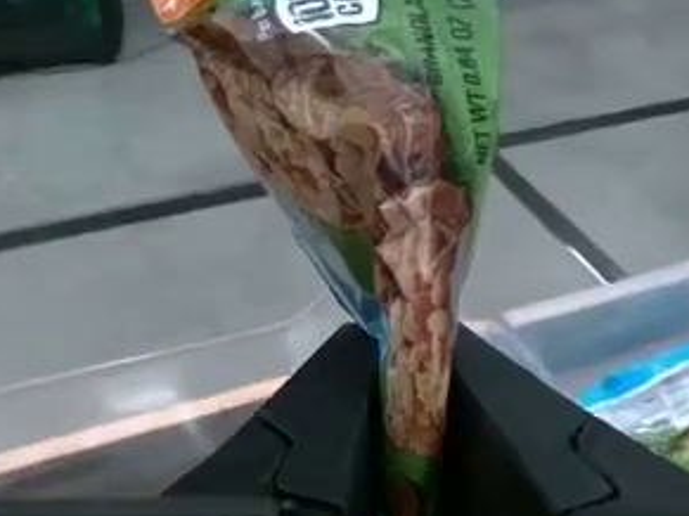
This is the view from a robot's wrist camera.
The camera sees the upright tan-orange bar located at x=365, y=124 at a depth of 0.09 m.
The distance between the lens and the surface at x=335, y=60 is 0.09 m.
Comparing how far the surface at x=408, y=247 and the surface at x=505, y=192 are from the camera, the farther is the surface at x=505, y=192.
Seen from the camera, the surface at x=207, y=157 lies at a depth of 2.15 m.
